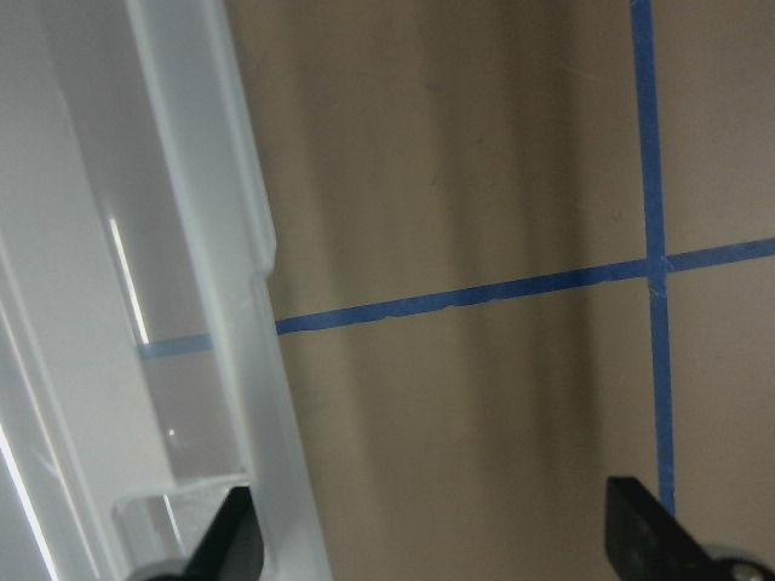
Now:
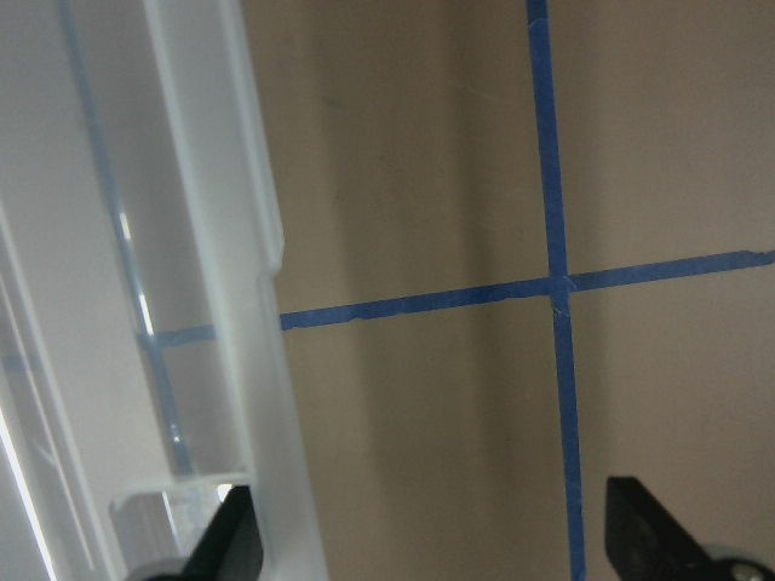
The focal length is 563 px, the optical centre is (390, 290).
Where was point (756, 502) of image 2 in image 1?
out of view
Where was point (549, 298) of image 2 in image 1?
[646, 279]
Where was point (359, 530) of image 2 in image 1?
[448, 522]
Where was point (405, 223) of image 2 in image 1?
[502, 207]
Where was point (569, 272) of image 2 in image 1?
[667, 253]
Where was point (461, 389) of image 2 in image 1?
[556, 375]
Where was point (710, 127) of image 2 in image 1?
out of view
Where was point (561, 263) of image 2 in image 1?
[659, 243]
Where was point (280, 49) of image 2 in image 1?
[379, 33]
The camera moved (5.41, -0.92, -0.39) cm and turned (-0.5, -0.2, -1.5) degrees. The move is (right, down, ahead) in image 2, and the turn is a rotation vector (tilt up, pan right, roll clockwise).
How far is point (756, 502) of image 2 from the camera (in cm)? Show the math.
In image 1: out of view, so can't triangulate
Depth: about 34.9 cm
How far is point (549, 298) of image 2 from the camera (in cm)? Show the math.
In image 1: (646, 279)
Lens distortion: small
Corrected for the turn = (646, 279) rotated by (0.5, 0.2, 1.5) degrees = (649, 281)
Shift in x = 649 - 549 = 100 px
Pixels from centre = 649 - 390 = 259 px
Depth = (focal length * move right - pixels from centre * move ahead) / shift = (563 * 5.41 - 259 * (-0.39)) / 100 = (3045.83 - (-101.01)) / 100 = 3146.84 / 100 = 31.5 cm
